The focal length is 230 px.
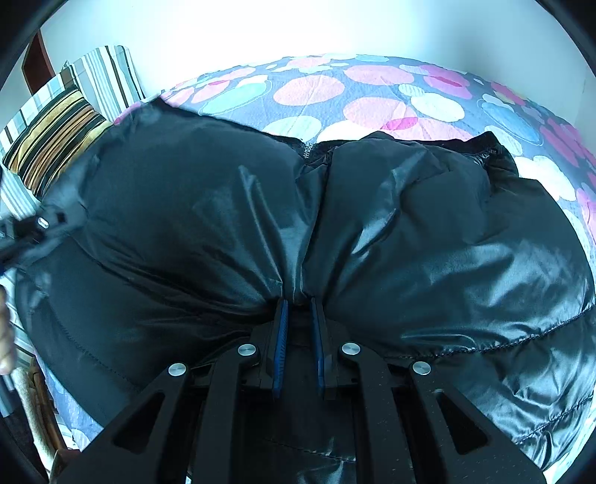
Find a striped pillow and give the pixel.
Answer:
(56, 141)

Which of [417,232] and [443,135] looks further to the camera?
[443,135]

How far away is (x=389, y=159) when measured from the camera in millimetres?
120

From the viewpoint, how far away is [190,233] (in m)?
0.130

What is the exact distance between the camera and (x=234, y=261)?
12.2 cm

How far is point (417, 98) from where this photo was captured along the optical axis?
295mm

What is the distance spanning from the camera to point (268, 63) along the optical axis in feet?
1.740

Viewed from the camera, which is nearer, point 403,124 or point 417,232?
point 417,232

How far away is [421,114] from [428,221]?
0.928ft

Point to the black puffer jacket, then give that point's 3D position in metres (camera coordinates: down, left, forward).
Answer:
(409, 238), at (-0.005, -0.051, 0.099)

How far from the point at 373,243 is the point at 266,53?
809mm

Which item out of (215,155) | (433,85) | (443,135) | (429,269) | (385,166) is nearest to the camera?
(429,269)

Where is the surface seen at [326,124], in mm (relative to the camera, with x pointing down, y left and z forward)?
(-169, -33, 277)

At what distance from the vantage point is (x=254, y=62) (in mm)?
576

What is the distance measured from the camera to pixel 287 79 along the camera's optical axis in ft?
1.314

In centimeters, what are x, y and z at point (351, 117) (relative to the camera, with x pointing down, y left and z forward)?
(-18.6, -7.0, 27.9)

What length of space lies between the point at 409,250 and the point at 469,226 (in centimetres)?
3.4

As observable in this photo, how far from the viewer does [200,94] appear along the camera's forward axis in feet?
1.559

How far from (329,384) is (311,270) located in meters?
0.064
